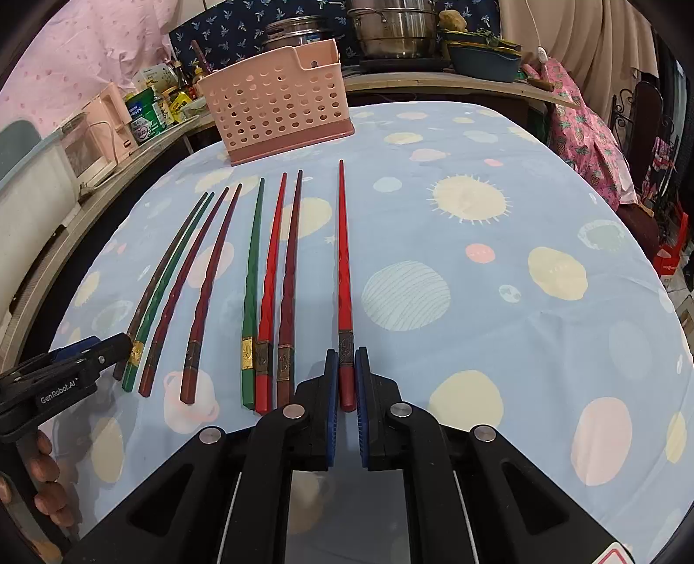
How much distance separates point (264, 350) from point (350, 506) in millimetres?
90

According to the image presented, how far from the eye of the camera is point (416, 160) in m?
0.249

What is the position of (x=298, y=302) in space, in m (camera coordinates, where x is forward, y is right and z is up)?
(0.159, -0.028, -0.012)

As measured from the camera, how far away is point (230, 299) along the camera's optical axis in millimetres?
171

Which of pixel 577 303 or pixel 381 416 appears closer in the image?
pixel 381 416

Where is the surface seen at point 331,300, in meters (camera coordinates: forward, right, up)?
(0.155, -0.009, -0.011)

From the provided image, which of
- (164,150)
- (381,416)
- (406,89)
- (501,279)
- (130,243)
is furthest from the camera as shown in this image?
(406,89)

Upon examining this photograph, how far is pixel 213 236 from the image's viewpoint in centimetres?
22.7

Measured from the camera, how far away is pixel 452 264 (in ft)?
0.511

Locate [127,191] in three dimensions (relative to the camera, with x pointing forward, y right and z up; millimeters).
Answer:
(373, -425, 180)

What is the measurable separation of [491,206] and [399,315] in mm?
124

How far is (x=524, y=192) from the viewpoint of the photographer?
19.2 cm

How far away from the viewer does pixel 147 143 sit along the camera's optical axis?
1.720 ft

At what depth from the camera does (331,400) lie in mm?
79

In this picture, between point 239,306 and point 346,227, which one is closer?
point 239,306

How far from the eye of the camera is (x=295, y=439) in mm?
63

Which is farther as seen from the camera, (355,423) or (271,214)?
(271,214)

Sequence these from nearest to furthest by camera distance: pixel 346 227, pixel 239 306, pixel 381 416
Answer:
pixel 381 416 < pixel 239 306 < pixel 346 227

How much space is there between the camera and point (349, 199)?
21.8 cm

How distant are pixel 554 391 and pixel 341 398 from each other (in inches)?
4.07

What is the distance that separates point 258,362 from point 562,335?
0.542 ft

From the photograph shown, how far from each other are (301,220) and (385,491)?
0.192 meters

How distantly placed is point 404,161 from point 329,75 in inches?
6.42
